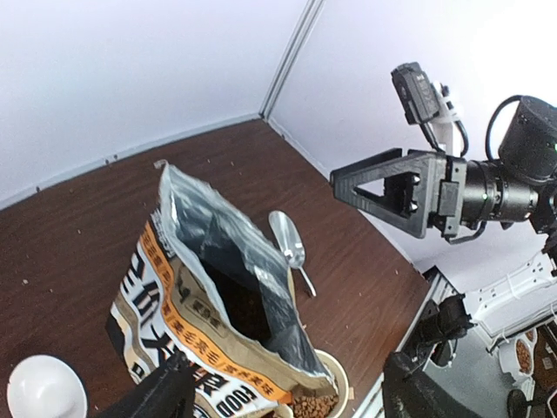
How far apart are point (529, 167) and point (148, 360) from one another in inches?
14.77

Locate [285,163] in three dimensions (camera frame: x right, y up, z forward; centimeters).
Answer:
(0.1, 14.9, 78.3)

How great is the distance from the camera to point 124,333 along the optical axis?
251mm

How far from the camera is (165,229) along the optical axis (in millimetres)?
210

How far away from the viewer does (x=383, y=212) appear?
0.217 metres

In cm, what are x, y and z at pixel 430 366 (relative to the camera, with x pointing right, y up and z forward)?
(32.7, -33.4, 55.0)

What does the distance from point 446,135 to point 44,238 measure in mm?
612

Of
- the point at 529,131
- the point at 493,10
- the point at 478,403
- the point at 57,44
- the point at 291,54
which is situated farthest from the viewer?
the point at 291,54

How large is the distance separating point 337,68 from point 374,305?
1.981 ft

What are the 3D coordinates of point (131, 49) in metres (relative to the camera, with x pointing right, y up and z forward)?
(-0.287, 0.316, 0.433)

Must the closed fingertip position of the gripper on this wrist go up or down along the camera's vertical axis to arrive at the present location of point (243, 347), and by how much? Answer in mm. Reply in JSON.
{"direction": "down", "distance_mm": 41}

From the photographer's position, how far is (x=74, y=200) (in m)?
0.475

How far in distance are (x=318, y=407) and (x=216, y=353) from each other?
285 mm

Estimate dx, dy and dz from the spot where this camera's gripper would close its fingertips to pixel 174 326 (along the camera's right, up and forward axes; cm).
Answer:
(-8.9, -3.2, 11.7)

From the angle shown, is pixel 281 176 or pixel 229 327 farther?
pixel 281 176

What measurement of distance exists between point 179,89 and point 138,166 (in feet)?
0.658

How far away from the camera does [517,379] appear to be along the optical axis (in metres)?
0.580

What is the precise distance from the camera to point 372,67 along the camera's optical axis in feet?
2.123

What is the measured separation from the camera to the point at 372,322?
576 mm

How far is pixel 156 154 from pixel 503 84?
0.799 m

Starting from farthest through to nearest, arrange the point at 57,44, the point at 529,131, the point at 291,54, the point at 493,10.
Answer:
the point at 291,54, the point at 493,10, the point at 57,44, the point at 529,131

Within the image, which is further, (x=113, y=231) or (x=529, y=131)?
(x=113, y=231)

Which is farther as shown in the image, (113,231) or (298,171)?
(298,171)

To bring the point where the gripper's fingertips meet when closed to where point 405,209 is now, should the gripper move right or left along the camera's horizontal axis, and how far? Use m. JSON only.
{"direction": "right", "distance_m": 0.093}

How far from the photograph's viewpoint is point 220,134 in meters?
0.756

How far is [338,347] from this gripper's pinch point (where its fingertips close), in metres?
0.470

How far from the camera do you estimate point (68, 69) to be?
1.191 ft
